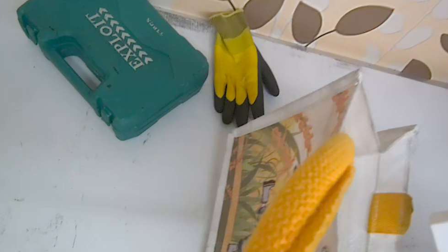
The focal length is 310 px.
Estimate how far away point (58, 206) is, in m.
0.42
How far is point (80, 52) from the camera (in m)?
0.47
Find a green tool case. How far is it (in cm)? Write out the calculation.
Pixel: (97, 20)
Opposite edges: (71, 82), (154, 8)
Span in pixels = √((154 − 71)² + (82 − 8)²) = 111 px
Physical span ≈ 18.1 cm
Distance = focal length × physical span ÷ span in pixels = 310 × 18.1 ÷ 111 = 50.5 cm
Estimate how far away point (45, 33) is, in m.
0.45
